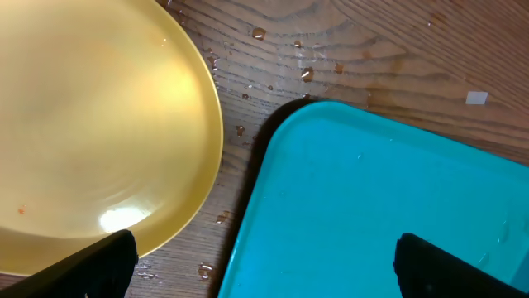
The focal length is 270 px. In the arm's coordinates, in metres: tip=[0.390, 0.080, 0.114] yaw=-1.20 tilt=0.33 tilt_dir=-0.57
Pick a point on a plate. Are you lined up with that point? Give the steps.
Plate: at (111, 118)
Spot straight below the gripper: (222, 154)
Error right in the picture: about -0.073 m
Error up in the picture: about 0.031 m
Picture right, in the arm's axes = (cos(yaw), sin(yaw)) = (cos(-1.20), sin(-1.20)) = (0.362, -0.932)
Picture up, in the arm's axes = (-sin(yaw), cos(yaw)) = (0.932, 0.362)
Move = error right * picture right + error up * picture up = -0.073 * (0.362, -0.932) + 0.031 * (0.932, 0.362) = (0.002, 0.079) m
New position = tip + move = (0.390, 0.080) + (0.002, 0.079) = (0.392, 0.159) m
Distance to move = sqrt(0.002^2 + 0.079^2) = 0.079 m
Lined up (within 0.02 m)? 0.079 >= 0.02, so no
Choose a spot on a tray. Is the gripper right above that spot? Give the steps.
Tray: at (366, 180)
Spot straight below the gripper: (222, 154)
Error right in the picture: about 0.132 m
Error up in the picture: about -0.034 m
Picture right, in the arm's axes = (cos(yaw), sin(yaw)) = (cos(-1.20), sin(-1.20)) = (0.362, -0.932)
Picture up, in the arm's axes = (-sin(yaw), cos(yaw)) = (0.932, 0.362)
Move = error right * picture right + error up * picture up = 0.132 * (0.362, -0.932) + (-0.034) * (0.932, 0.362) = (0.016, -0.135) m
New position = tip + move = (0.390, 0.080) + (0.016, -0.135) = (0.406, -0.055) m
Distance to move = sqrt(0.016^2 + (-0.135)^2) = 0.136 m
Lined up (within 0.02 m)? 0.136 >= 0.02, so no
